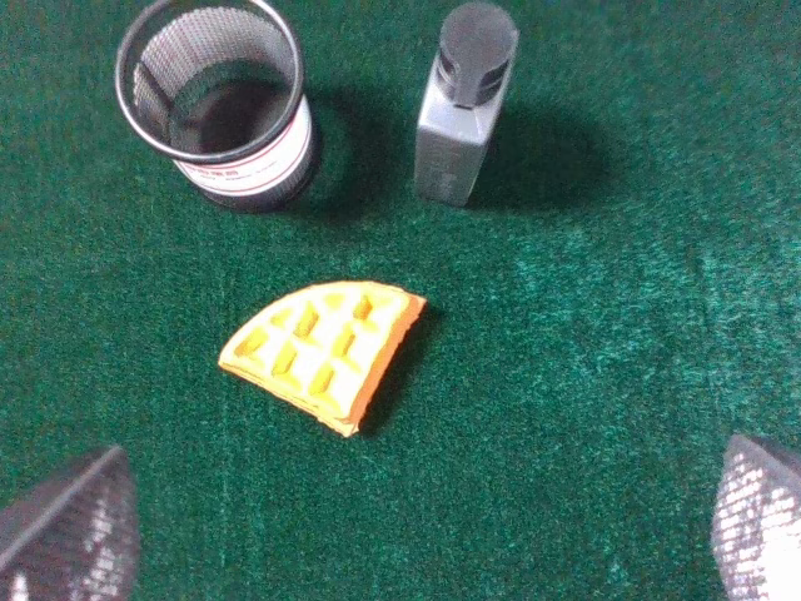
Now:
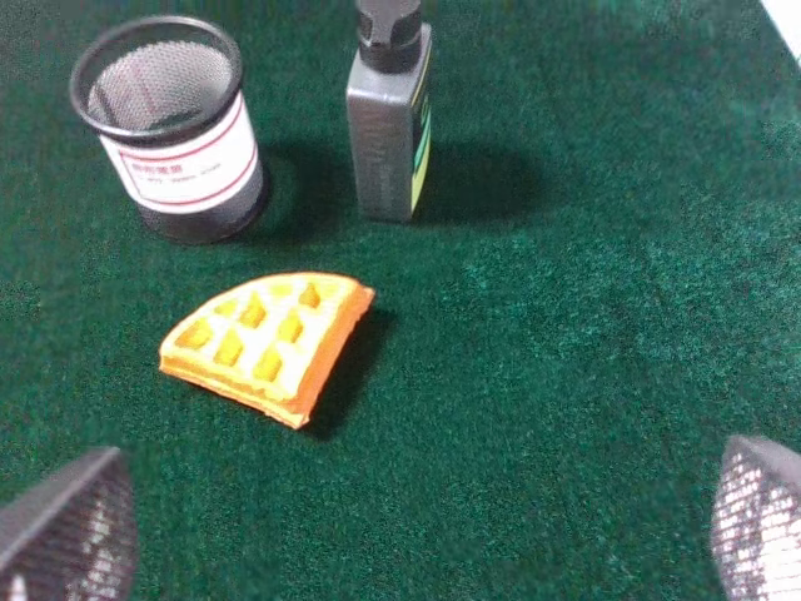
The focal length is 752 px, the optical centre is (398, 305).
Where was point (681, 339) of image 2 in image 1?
[716, 363]
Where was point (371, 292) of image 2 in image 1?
[422, 300]
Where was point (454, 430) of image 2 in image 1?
[490, 437]
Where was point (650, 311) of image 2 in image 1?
[692, 329]
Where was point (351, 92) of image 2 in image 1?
[424, 124]
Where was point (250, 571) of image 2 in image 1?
[304, 552]
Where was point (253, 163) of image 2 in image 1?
[306, 143]
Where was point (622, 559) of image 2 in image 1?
[623, 568]
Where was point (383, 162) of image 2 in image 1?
[446, 172]
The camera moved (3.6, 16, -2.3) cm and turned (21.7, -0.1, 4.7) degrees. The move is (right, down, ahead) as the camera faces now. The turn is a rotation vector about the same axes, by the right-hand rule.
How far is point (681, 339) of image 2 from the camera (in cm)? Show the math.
In image 1: (716, 363)
Lens distortion: small
Corrected for the turn = (716, 363) rotated by (-21.7, 0.1, -4.7) degrees = (767, 642)
Shift in y = 642 - 339 = 303 px
Pixels from centre = 642 - 305 = 337 px
Depth = (focal length * move down - pixels from centre * move ahead) / shift = (752 * 16 - 337 * (-2.3)) / 303 = (12032 - (-775.1)) / 303 = 12807.1 / 303 = 42.3 cm
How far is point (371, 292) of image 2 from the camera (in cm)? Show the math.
In image 1: (422, 300)
Lens distortion: small
Corrected for the turn = (422, 300) rotated by (-21.7, 0.1, -4.7) degrees = (437, 596)
Shift in y = 596 - 292 = 304 px
Pixels from centre = 596 - 305 = 291 px
Depth = (focal length * move down - pixels from centre * move ahead) / shift = (752 * 16 - 291 * (-2.3)) / 304 = (12032 - (-669.3)) / 304 = 12701.3 / 304 = 41.8 cm
